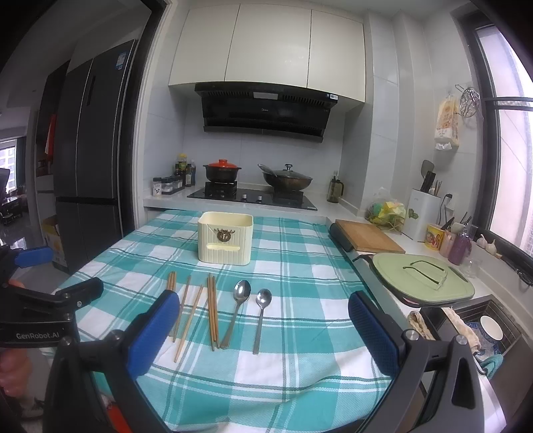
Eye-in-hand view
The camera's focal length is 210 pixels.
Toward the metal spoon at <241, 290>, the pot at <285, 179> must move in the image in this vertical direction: down.
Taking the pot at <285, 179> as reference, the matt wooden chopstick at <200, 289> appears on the left side in the photo.
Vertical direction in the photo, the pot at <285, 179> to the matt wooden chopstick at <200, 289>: down.
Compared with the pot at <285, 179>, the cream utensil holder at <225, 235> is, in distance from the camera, closer.
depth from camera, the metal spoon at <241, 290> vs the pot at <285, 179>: closer
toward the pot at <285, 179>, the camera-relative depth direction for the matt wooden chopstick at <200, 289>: farther
